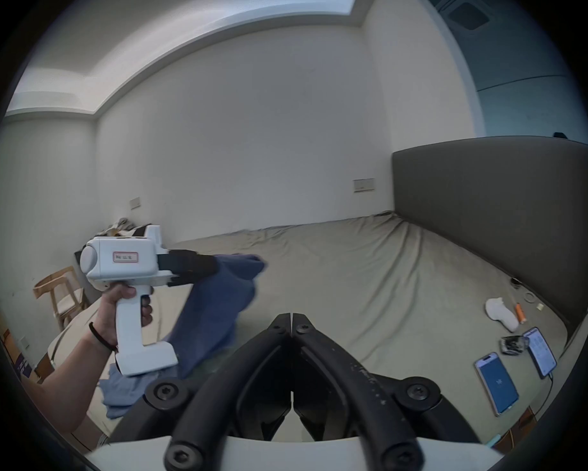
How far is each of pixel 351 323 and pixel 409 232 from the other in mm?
758

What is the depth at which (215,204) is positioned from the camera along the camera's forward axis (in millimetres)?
1418

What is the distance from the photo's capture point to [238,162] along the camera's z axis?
1.313 m

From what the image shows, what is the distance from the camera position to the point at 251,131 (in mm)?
1237

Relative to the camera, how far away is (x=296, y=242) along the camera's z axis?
1057mm

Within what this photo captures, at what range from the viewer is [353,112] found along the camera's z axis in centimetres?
116.0

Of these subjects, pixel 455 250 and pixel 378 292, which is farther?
pixel 455 250

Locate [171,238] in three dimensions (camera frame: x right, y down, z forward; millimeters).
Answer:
(-1199, 32, 1522)

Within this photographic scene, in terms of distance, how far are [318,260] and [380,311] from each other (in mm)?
398

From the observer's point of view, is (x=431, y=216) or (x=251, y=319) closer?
(x=251, y=319)

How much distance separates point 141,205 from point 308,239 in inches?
67.45

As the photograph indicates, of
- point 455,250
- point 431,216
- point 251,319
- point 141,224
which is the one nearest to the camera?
point 251,319

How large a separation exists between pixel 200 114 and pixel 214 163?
1.553ft

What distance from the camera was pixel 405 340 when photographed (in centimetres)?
32.5

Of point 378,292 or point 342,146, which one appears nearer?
point 378,292

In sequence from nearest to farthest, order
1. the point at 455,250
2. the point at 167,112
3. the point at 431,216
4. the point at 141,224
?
the point at 455,250, the point at 431,216, the point at 167,112, the point at 141,224

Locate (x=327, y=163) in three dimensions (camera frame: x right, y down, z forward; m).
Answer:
(0.257, -0.546, 1.299)

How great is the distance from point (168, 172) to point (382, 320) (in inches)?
72.29

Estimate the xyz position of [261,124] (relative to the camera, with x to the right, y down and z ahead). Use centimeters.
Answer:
(-25.2, -84.9, 121.9)

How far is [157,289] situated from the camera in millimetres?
699

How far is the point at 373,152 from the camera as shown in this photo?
1.250m

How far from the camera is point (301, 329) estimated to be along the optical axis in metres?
0.085

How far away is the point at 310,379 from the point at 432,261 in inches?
30.20
